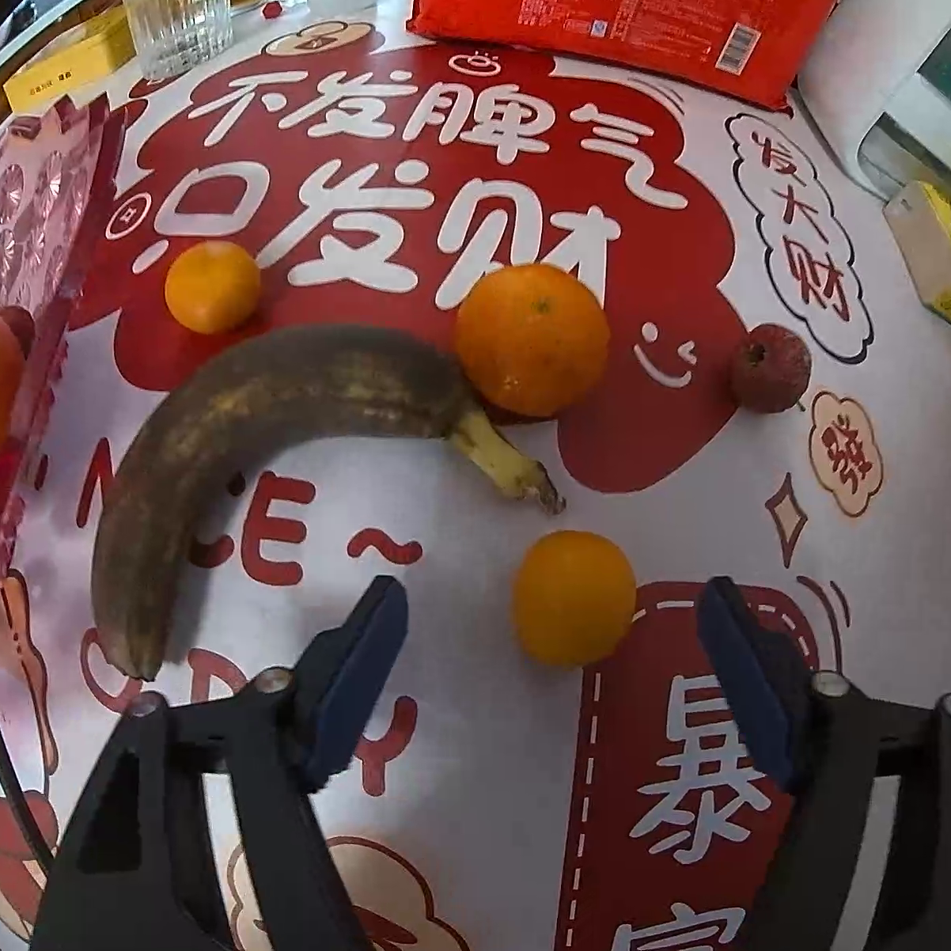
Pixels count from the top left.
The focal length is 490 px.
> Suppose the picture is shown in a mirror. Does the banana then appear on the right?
yes
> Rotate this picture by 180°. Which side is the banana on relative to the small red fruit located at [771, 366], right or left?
right
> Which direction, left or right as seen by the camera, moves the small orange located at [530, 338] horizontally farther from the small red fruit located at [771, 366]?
left
